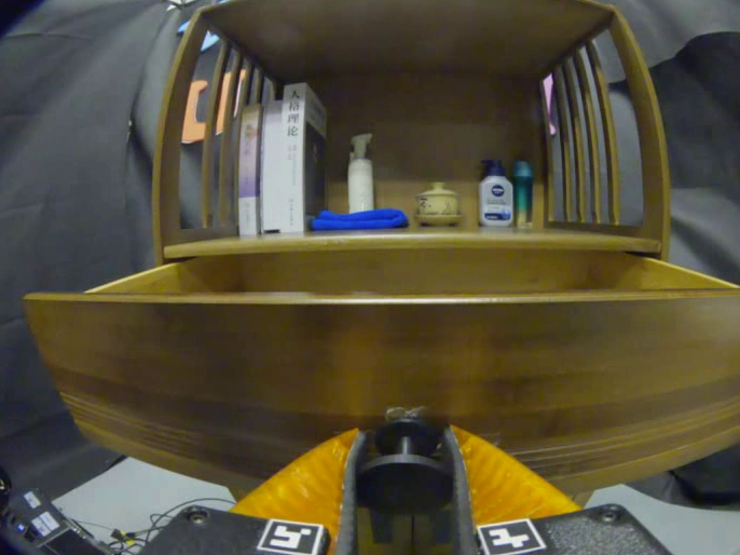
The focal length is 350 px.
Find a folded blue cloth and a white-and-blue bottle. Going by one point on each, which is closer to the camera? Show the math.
Folded blue cloth: at (359, 219), depth ≈ 49.4 cm
White-and-blue bottle: at (495, 194), depth ≈ 59.0 cm
Depths: 49.4 < 59.0
Closer to the camera: folded blue cloth
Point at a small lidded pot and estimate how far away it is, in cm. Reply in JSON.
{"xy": [438, 204], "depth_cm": 55.5}
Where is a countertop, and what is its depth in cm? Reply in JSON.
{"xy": [412, 243], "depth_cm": 29.8}
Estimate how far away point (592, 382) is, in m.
0.14
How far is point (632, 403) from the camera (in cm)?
14.3
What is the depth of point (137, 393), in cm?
14.3
